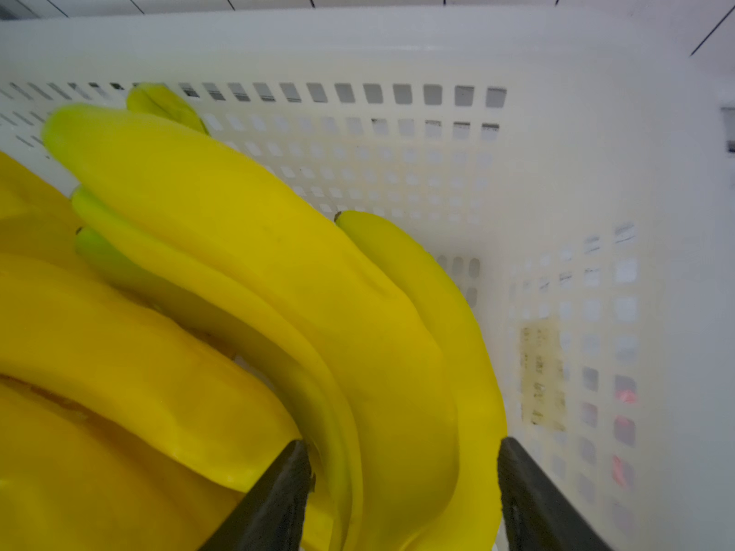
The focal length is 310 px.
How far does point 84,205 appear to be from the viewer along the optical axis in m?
0.11

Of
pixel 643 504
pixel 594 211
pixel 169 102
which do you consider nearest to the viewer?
pixel 643 504

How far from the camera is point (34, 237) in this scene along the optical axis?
12.5cm

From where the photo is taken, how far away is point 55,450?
0.10 meters

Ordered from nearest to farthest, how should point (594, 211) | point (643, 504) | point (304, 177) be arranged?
point (643, 504), point (594, 211), point (304, 177)

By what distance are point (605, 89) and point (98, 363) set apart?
17.3cm

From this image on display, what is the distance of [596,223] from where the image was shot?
3.82 inches

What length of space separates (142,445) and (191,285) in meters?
0.06

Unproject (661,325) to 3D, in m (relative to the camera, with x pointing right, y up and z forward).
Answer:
(0.078, -0.012, 0.075)

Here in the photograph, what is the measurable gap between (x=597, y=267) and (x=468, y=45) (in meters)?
0.08

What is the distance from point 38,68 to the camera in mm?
143

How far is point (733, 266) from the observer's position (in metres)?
0.07

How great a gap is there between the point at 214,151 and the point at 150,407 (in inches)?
3.12

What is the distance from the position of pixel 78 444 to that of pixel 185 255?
2.46 inches

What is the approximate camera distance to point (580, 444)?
10.3cm

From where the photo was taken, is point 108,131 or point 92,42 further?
point 92,42

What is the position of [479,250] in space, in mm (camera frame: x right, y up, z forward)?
(62, 12, 165)

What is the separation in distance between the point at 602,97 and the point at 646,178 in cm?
2.6

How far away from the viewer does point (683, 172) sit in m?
0.07

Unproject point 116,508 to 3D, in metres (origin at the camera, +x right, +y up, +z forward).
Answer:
(-0.076, -0.067, 0.101)

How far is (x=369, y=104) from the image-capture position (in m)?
0.12

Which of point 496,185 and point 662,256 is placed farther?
point 496,185
